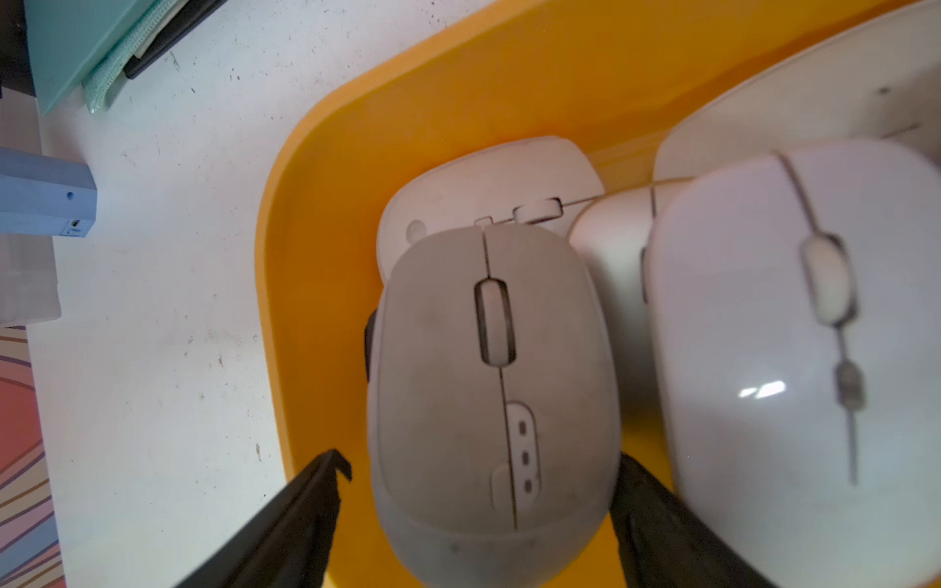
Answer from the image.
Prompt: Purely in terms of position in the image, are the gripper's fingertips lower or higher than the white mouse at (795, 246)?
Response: lower

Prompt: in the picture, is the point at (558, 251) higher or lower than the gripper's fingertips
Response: higher

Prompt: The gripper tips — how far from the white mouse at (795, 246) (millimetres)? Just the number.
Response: 90

